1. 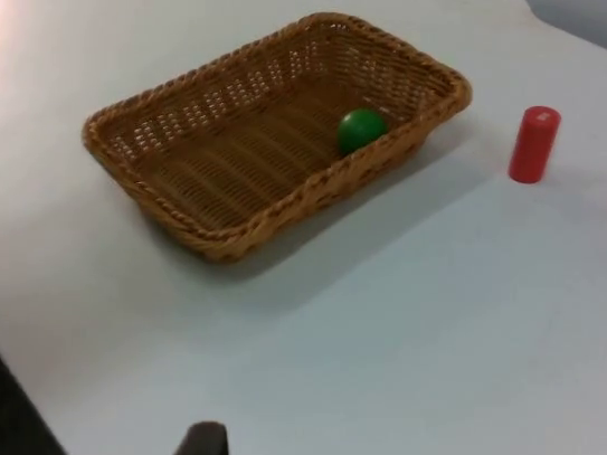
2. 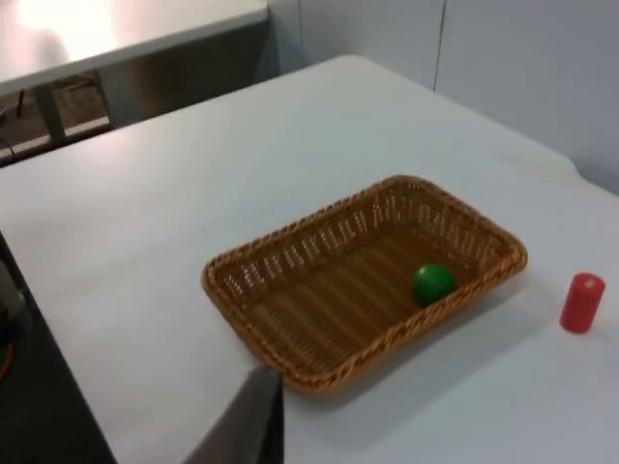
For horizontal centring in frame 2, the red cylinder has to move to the left.
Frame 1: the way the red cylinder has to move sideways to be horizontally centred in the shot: left.
